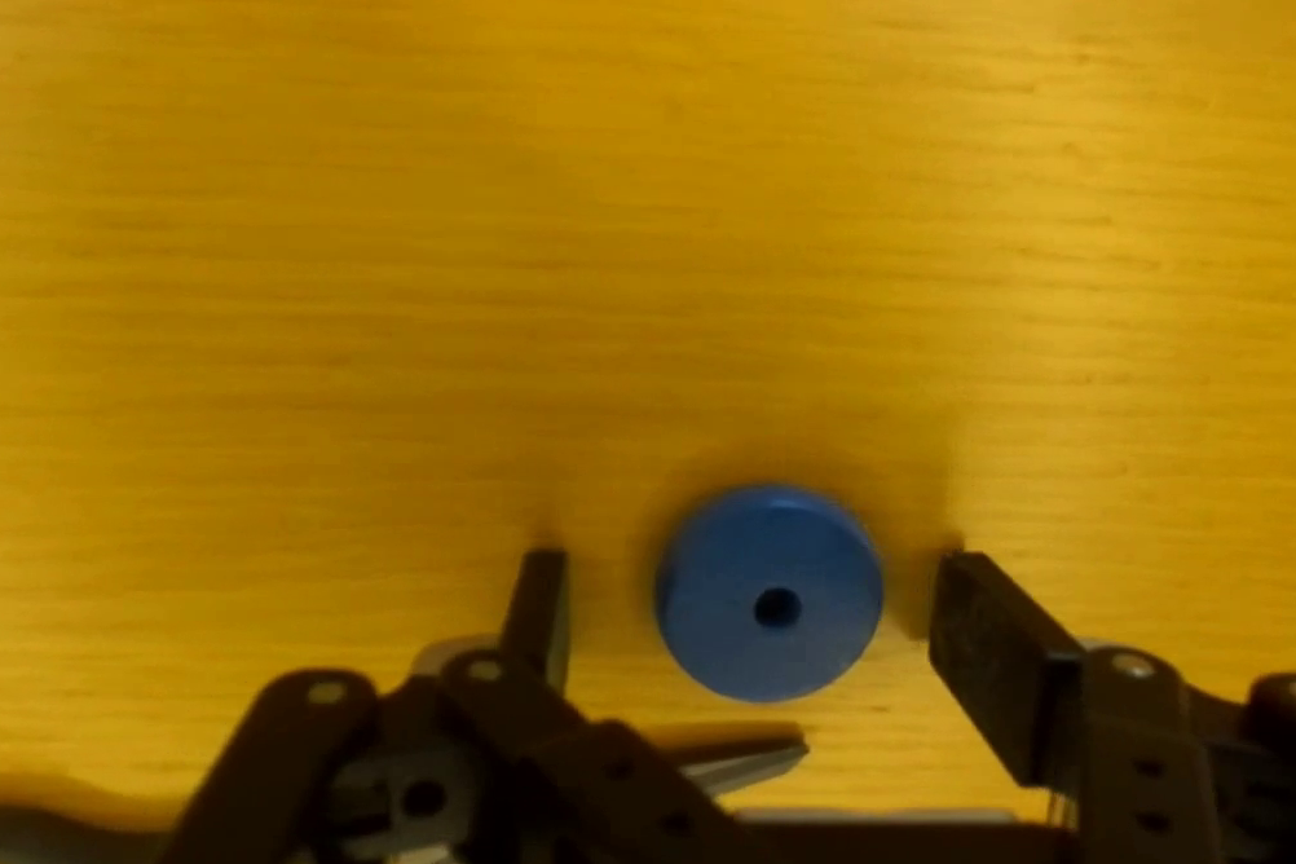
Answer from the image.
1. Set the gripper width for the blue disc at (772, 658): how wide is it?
0.037 metres wide.
